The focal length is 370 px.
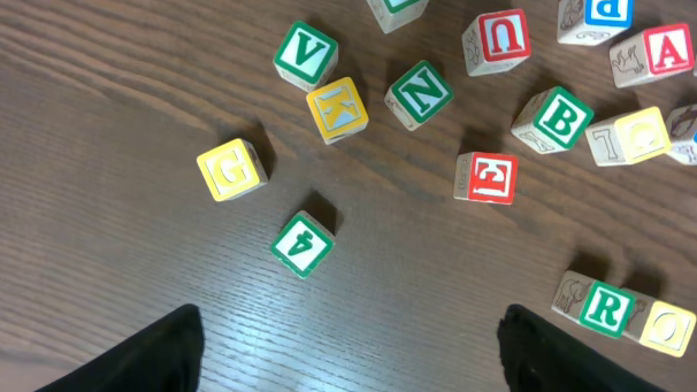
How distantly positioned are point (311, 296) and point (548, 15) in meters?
0.256

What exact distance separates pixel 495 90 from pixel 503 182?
7.1 cm

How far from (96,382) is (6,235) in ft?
0.886

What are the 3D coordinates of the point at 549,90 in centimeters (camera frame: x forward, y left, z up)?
(23.8, -12.9, 6.8)

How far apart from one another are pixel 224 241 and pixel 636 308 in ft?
0.916

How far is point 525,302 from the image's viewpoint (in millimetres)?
264

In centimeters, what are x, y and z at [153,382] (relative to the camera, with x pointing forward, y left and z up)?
(7.6, 4.0, -3.8)

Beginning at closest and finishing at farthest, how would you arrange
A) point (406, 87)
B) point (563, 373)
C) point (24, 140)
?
1. point (563, 373)
2. point (406, 87)
3. point (24, 140)

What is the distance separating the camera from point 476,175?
0.230 meters

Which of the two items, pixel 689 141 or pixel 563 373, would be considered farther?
pixel 689 141

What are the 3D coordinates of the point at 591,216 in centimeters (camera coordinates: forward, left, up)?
(26.4, -17.3, -1.5)

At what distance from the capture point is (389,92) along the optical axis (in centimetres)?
23.3

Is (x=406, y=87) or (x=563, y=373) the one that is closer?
(x=563, y=373)

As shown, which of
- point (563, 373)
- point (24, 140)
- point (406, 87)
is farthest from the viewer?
point (24, 140)

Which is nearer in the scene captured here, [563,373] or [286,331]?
[563,373]

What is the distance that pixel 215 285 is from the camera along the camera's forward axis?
10.13 inches

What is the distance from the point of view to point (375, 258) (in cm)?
26.0

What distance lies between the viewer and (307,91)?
250 millimetres

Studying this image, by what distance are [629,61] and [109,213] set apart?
0.364 m

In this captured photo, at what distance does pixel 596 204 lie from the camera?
0.864 feet

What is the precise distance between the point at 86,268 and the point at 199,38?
0.576 feet

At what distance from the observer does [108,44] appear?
0.822 ft

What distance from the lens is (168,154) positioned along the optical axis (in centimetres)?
25.4
